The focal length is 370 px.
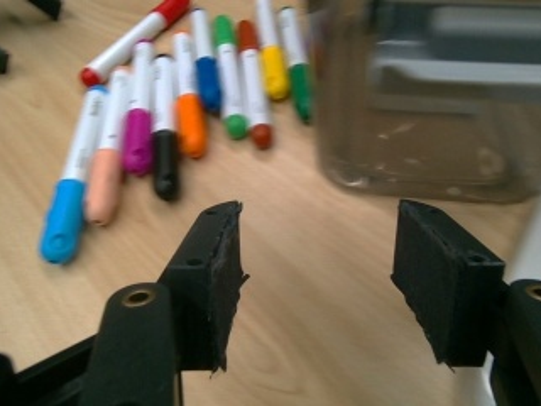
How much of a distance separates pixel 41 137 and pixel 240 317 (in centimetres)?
18.9

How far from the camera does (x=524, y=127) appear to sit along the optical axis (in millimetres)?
144

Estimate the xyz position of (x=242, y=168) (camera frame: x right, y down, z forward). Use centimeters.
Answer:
(-1.6, -2.1, 22.4)

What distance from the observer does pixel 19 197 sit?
0.224 m

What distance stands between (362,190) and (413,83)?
0.085m

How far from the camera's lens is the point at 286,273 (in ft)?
0.599

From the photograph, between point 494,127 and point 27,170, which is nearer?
point 494,127

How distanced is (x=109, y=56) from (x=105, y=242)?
0.513ft

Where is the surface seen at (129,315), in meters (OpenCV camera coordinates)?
(-0.024, 0.019, 0.063)

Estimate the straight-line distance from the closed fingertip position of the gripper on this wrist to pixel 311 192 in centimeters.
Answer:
9.9

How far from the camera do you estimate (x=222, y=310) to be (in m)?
0.077

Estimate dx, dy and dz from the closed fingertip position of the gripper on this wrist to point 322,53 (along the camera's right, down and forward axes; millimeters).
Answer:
(6, -64, 29)

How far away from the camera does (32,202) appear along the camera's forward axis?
221 mm

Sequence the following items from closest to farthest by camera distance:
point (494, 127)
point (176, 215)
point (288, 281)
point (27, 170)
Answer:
1. point (494, 127)
2. point (288, 281)
3. point (176, 215)
4. point (27, 170)

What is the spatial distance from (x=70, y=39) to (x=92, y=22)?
3.0 centimetres

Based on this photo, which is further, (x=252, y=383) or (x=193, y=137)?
(x=193, y=137)

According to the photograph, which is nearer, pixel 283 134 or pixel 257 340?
pixel 257 340

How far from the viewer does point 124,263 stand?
0.634 ft

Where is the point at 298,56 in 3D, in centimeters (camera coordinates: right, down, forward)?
(2.0, -10.4, 26.1)

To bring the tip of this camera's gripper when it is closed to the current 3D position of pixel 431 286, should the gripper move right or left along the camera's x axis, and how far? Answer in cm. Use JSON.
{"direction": "right", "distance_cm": 2.1}

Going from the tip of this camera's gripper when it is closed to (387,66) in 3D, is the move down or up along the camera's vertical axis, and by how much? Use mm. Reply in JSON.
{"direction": "up", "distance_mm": 54}

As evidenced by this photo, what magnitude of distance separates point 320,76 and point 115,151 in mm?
135

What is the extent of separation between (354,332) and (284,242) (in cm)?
5.6

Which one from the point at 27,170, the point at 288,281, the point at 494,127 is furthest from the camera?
the point at 27,170

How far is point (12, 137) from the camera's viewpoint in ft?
0.838

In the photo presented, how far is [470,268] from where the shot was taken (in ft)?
0.219

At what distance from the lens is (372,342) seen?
16.0 centimetres
